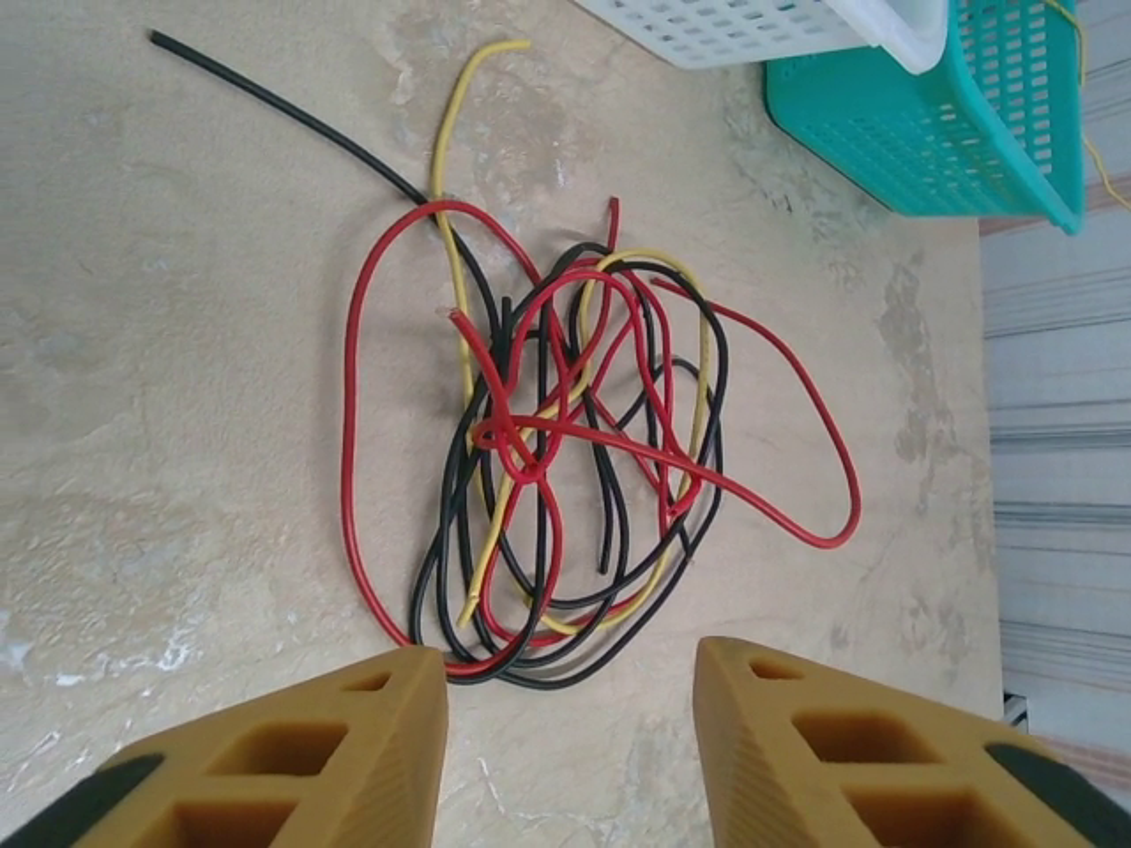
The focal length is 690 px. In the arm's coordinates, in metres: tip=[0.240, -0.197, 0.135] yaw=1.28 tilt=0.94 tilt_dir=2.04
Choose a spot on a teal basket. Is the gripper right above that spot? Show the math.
Teal basket: at (976, 136)
Going straight down, the gripper lands at: (239, 592)
Error right in the picture ≈ 0.289 m
Error up in the picture ≈ 0.200 m
Picture right, in the arm's axes = (cos(yaw), sin(yaw)) = (cos(1.28), sin(1.28)) = (0.287, 0.958)
Picture up, in the arm's axes = (-sin(yaw), cos(yaw)) = (-0.958, 0.287)
Move = error right * picture right + error up * picture up = 0.289 * (0.287, 0.958) + 0.200 * (-0.958, 0.287) = (-0.109, 0.334) m
Target = tip + move = (0.240, -0.197) + (-0.109, 0.334) = (0.131, 0.137) m
Distance to move = sqrt((-0.109)^2 + 0.334^2) = 0.351 m
Lined up (within 0.02 m)? 0.351 >= 0.02, so no
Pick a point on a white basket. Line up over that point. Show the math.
White basket: at (693, 34)
Going straight down, the gripper lands at: (239, 592)
Error right in the picture ≈ 0.149 m
Error up in the picture ≈ 0.215 m
Picture right, in the arm's axes = (cos(yaw), sin(yaw)) = (cos(1.28), sin(1.28)) = (0.287, 0.958)
Picture up, in the arm's axes = (-sin(yaw), cos(yaw)) = (-0.958, 0.287)
Move = error right * picture right + error up * picture up = 0.149 * (0.287, 0.958) + 0.215 * (-0.958, 0.287) = (-0.163, 0.204) m
Target = tip + move = (0.240, -0.197) + (-0.163, 0.204) = (0.077, 0.007) m
Distance to move = sqrt((-0.163)^2 + 0.204^2) = 0.261 m
Lined up already (within 0.02 m)? 0.261 >= 0.02, so no
